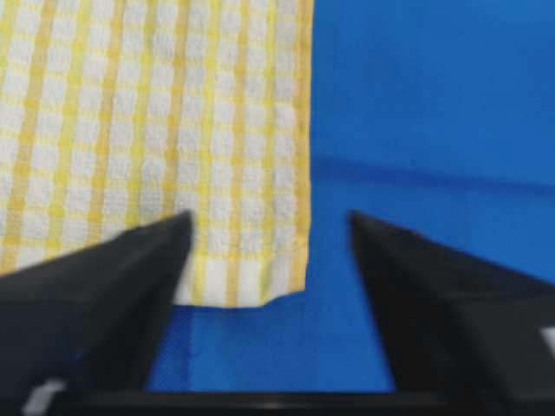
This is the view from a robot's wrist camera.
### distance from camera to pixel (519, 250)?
About 249 mm.

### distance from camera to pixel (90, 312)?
About 90 mm.

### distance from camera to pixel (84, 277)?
About 101 mm.

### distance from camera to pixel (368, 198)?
About 236 mm.

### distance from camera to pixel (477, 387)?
About 86 mm.

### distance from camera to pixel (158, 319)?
About 135 mm.

